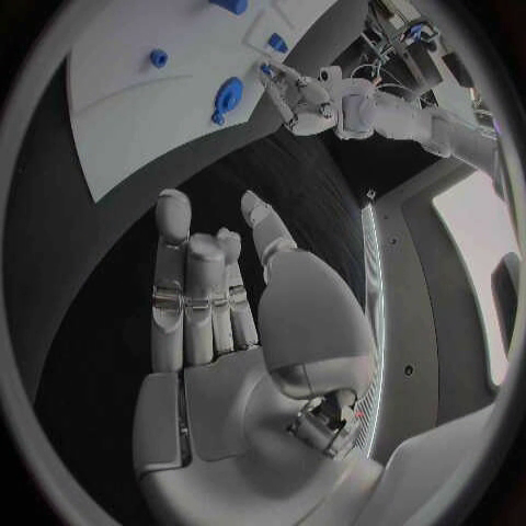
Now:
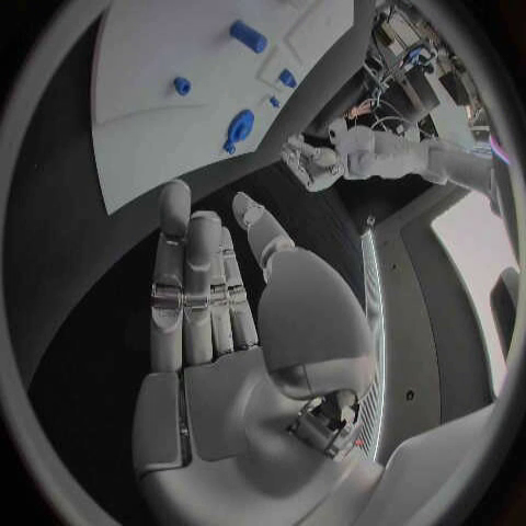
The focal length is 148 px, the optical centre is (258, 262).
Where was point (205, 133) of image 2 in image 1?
[190, 105]
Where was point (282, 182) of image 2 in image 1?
[278, 154]
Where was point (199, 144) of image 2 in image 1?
[185, 117]
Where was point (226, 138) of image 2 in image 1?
[213, 109]
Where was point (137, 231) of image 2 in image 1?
[128, 215]
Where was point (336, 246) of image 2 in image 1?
[336, 218]
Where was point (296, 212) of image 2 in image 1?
[294, 184]
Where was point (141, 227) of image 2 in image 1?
[132, 210]
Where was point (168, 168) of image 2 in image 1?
[153, 146]
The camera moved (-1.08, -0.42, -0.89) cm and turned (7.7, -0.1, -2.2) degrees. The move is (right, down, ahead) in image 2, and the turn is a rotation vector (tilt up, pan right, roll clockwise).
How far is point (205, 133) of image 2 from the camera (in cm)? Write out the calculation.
In image 1: (190, 105)
Lens distortion: too large to triangulate
Estimated depth: about 19.4 cm
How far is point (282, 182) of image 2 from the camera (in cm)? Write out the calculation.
In image 1: (278, 154)
Lens distortion: too large to triangulate
Estimated depth: about 145.8 cm
